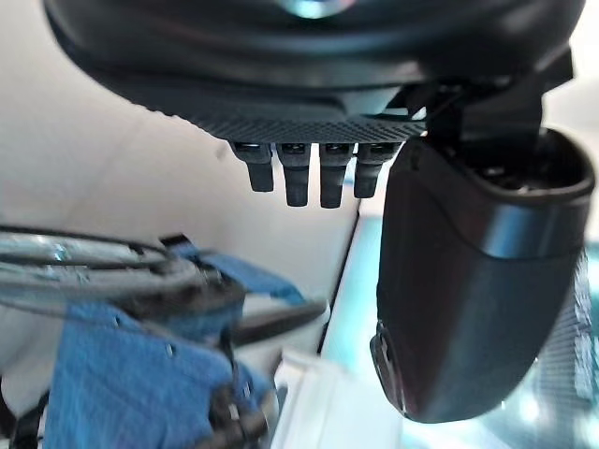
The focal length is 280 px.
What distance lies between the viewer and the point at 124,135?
685 millimetres

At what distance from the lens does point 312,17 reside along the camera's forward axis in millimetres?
43

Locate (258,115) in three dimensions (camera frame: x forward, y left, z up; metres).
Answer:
(0.063, 0.012, 0.027)

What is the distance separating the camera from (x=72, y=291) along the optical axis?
0.351 m

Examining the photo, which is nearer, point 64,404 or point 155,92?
point 155,92

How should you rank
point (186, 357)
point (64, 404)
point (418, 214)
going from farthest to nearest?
point (64, 404)
point (186, 357)
point (418, 214)

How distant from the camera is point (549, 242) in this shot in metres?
0.051

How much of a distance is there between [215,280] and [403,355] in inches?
21.84

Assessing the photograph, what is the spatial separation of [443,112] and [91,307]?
46.6 centimetres

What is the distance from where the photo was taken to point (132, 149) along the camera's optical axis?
2.302ft

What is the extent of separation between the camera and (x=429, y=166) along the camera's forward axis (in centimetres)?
6.3

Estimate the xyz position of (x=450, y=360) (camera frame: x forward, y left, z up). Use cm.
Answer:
(6.8, -3.2, -3.0)

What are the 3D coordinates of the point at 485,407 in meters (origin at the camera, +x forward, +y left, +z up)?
(0.074, -0.045, -0.045)

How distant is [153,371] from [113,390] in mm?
80

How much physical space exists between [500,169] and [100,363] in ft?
1.638

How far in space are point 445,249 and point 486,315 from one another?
1.6 centimetres

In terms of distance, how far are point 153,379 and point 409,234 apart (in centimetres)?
38.1

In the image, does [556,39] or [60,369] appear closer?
[556,39]

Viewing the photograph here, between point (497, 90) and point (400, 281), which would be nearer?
point (497, 90)

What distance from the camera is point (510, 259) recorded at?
5.2 cm

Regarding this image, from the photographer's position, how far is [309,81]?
5.1 centimetres

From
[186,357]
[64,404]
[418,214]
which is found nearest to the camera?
[418,214]

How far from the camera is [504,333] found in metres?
0.061
